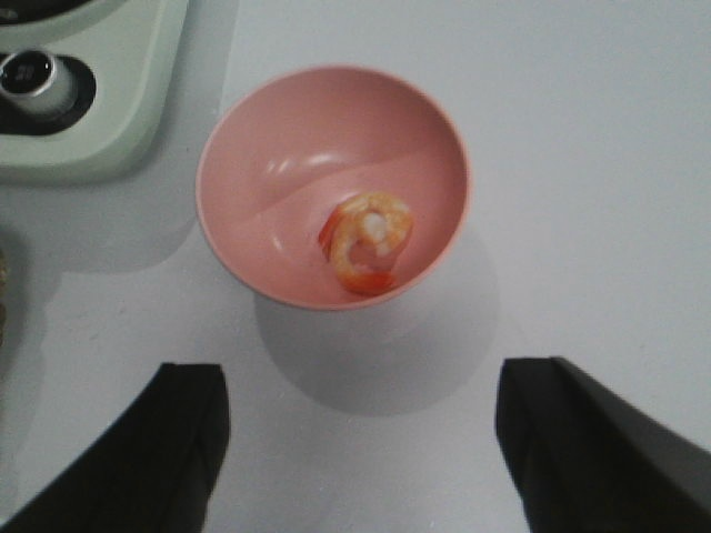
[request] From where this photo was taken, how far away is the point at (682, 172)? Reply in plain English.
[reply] The point at (682, 172) sits about 31.9 centimeters away.
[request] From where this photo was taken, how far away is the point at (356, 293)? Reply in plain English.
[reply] The point at (356, 293) sits about 28.8 centimeters away.
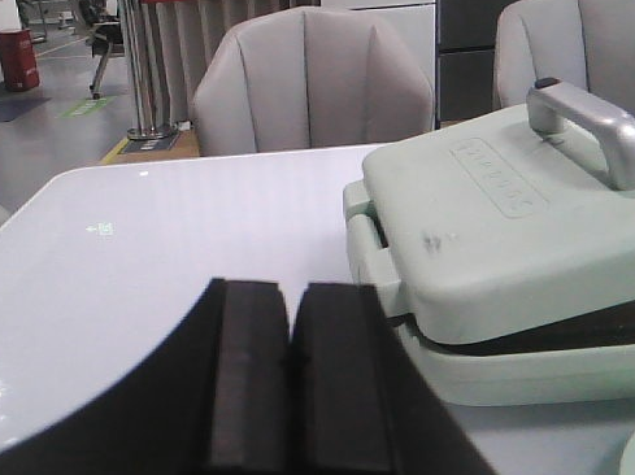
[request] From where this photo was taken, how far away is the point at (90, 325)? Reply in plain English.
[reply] The point at (90, 325) sits about 52.5 centimeters away.
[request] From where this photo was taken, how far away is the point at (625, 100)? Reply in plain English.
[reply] The point at (625, 100) sits about 133.1 centimeters away.
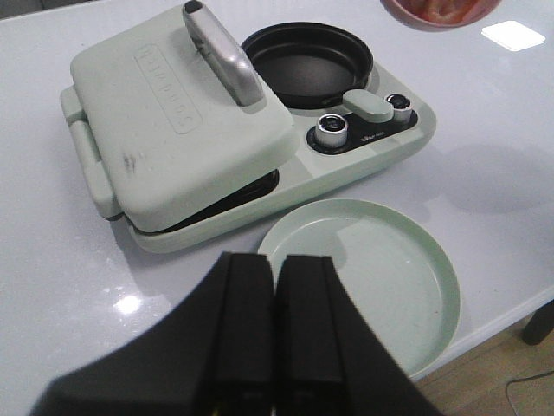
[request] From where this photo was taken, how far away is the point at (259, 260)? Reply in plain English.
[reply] The point at (259, 260) sits about 11.1 centimeters away.
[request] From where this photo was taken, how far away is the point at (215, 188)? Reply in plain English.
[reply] The point at (215, 188) sits about 35.6 centimeters away.
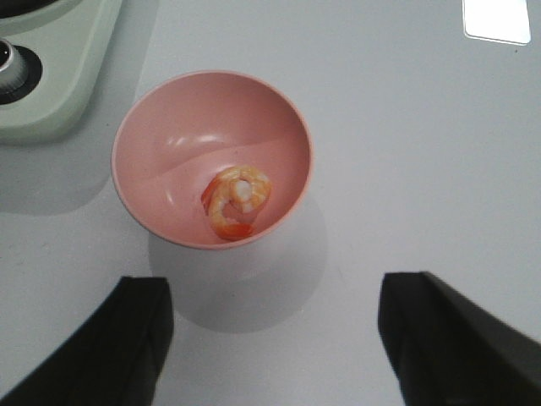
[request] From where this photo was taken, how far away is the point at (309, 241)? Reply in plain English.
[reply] The point at (309, 241) sits about 32.4 centimeters away.
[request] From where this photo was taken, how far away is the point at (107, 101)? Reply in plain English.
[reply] The point at (107, 101) sits about 36.4 centimeters away.
